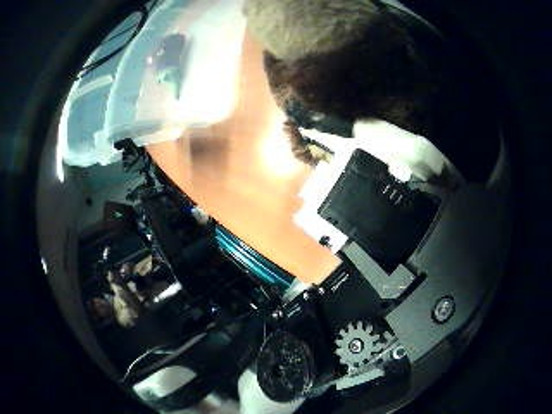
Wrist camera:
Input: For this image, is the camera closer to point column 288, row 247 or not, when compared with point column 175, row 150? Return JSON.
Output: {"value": true}
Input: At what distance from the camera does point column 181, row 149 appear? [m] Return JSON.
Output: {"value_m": 0.232}
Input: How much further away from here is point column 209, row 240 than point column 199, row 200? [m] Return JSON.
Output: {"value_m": 0.351}
